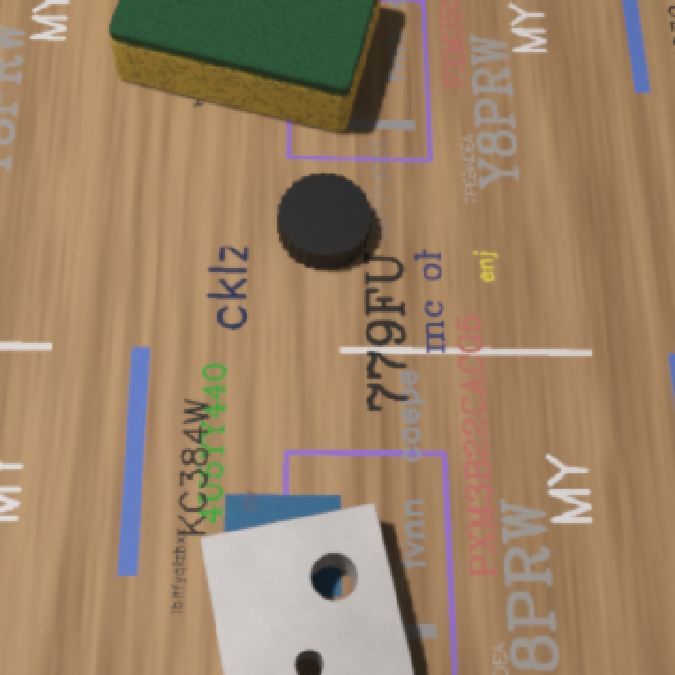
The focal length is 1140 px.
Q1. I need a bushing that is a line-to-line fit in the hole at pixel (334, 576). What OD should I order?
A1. 0.7 inches

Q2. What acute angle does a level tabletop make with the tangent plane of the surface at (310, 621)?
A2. 0 degrees

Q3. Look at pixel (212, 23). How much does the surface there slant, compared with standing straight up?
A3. 90 degrees

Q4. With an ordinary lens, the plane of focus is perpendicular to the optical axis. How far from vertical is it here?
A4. 67 degrees

